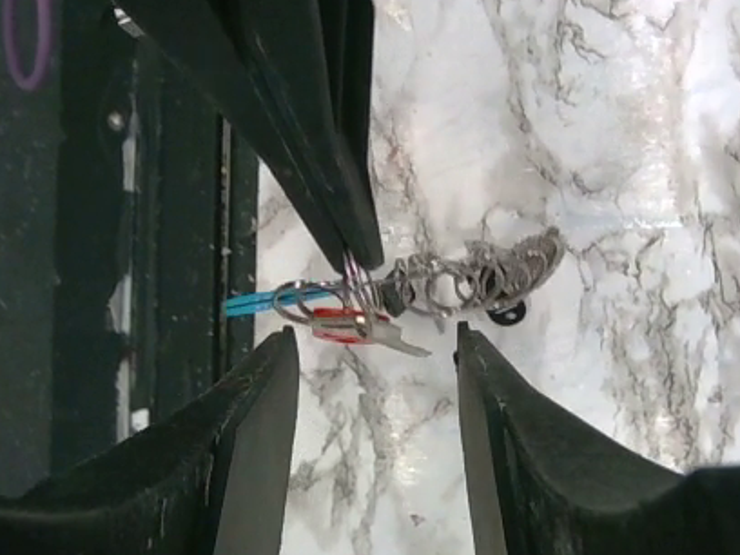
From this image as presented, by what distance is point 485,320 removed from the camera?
41.9 centimetres

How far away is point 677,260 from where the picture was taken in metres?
0.387

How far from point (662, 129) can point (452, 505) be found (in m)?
0.248

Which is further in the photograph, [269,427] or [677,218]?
[677,218]

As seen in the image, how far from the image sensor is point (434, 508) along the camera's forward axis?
42.4 cm

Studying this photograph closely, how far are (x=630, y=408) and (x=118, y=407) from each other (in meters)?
0.329

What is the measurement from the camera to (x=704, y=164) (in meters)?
0.384

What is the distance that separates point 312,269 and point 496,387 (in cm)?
34.8

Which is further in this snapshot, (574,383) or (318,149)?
(574,383)

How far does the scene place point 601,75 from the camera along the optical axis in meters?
0.402

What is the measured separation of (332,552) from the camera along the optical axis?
1.453 ft

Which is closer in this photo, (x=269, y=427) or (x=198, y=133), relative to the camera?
(x=269, y=427)

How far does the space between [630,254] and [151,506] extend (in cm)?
36.8

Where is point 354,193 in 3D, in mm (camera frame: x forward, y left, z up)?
(178, 4, 21)

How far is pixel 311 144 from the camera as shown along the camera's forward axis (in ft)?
0.546

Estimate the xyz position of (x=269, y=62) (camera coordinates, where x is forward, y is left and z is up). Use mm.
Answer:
(154, 22, 47)

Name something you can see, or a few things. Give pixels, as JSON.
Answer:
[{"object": "silver-grey coiled keyring cord", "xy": [474, 282]}]

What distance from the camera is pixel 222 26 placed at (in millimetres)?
148
